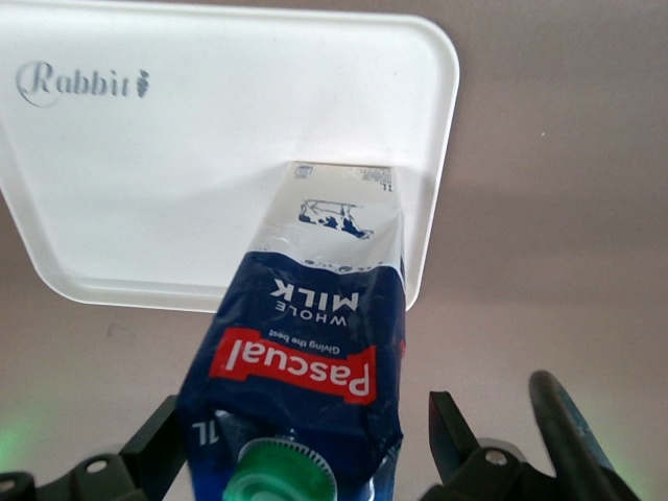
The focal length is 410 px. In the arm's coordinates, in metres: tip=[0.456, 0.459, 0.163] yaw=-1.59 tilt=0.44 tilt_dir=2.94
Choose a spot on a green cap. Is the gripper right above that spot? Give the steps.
Green cap: pixel (277, 470)
Where the gripper would land: (337, 220)
Gap right in the picture ≈ -0.002 m
Gap up in the picture ≈ 0.029 m, after correcting for the viewing angle (in raw pixels, the point is below the landing spot)
Picture right, in the arm's axes = (cos(yaw), sin(yaw)) = (cos(-1.59), sin(-1.59)) = (-0.019, -1.000)
Picture up, in the arm's axes = (-sin(yaw), cos(yaw)) = (1.000, -0.019)
Move = gap right · picture right + gap up · picture up = -0.002 · (-0.019, -1.000) + 0.029 · (1.000, -0.019) = (0.029, 0.001) m
Goal = tip + move = (0.456, 0.459) + (0.029, 0.001) = (0.485, 0.460) m
Distance to move = √(0.029² + 0.001²) = 0.029 m
Lined up (within 0.02 m)? 0.029 ≥ 0.02, so no
